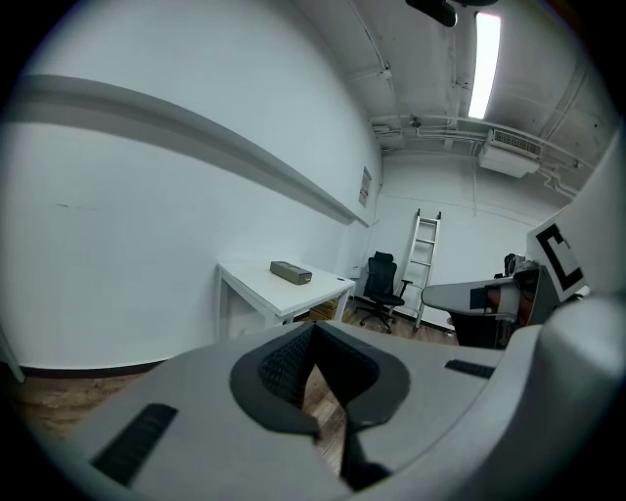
Who is nearer to the camera, point (442, 199) or point (334, 169)?
[a] point (442, 199) [b] point (334, 169)
b

Which has the lower depth value, point (371, 224) or point (306, 167)?
[a] point (306, 167) [b] point (371, 224)
a

So how far away from us is point (216, 262) in this picture?
[a] 1.56 m [b] 0.86 m
b

Compute the norm of the vector from point (442, 199) to point (371, 224).
[a] 0.94 m [b] 0.43 m [c] 1.40 m [d] 0.63 m
c

What's the range from the camera to point (367, 242)?
[a] 2.76 m [b] 1.29 m
a

camera to point (424, 218) distance pls
[a] 1.09 m [b] 0.56 m [c] 2.13 m
c

Distance from point (306, 167) to point (334, 169)?
[a] 0.26 m [b] 0.43 m
b

